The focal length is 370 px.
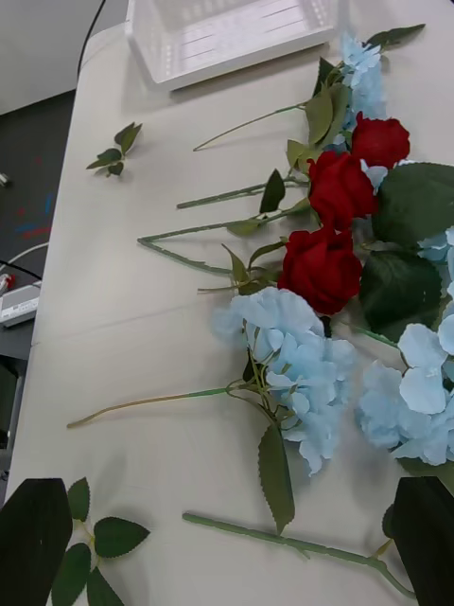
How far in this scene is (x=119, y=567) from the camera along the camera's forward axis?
33.8 centimetres

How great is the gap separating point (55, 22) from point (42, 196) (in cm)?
101.6

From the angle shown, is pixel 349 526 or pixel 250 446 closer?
pixel 349 526

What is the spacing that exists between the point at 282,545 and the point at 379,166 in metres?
0.39

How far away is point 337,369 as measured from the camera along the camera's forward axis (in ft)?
0.99

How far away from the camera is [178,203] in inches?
21.86

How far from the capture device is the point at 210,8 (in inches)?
30.83

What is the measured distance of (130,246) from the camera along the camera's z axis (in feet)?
1.76

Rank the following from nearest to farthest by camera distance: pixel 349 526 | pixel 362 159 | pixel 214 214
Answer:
pixel 349 526 < pixel 362 159 < pixel 214 214

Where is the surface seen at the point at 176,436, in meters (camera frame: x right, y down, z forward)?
(-0.048, 0.137, 0.385)

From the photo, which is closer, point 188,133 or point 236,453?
point 236,453

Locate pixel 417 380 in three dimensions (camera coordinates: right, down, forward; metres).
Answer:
(0.138, 0.054, 0.261)

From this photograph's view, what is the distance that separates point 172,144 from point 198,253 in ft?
0.82

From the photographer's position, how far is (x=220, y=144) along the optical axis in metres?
0.60

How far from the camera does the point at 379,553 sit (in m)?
0.29

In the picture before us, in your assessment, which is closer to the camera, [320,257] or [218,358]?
[320,257]

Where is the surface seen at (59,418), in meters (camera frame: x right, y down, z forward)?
(-0.190, 0.134, 0.432)

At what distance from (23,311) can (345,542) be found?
4.959ft

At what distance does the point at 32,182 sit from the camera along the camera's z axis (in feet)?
6.79

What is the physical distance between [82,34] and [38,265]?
144.6 centimetres

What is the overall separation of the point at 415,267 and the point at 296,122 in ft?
1.07

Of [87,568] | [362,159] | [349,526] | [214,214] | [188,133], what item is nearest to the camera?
[349,526]

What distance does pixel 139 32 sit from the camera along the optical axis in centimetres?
65.1
